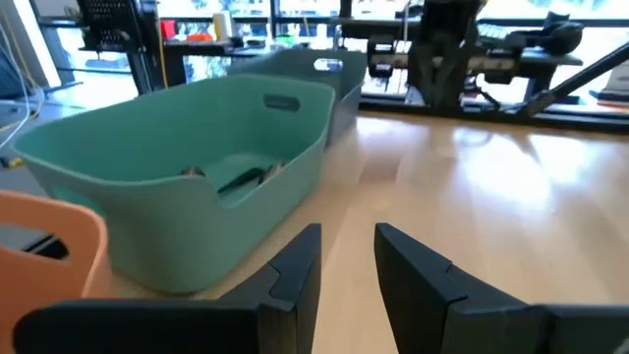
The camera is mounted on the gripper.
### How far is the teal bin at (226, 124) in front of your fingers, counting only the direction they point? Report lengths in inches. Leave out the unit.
14

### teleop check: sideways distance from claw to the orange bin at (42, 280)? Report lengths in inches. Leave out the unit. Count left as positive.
7

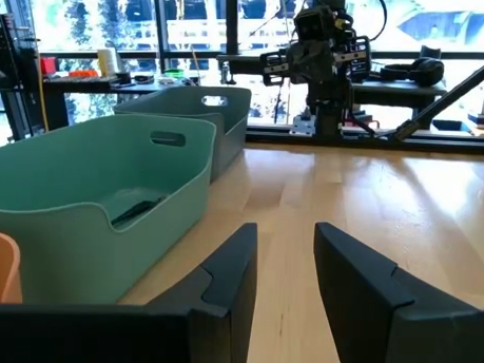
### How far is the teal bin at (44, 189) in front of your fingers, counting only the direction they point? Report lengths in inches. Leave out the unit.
11

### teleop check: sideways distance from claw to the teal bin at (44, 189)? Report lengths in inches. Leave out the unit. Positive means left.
10

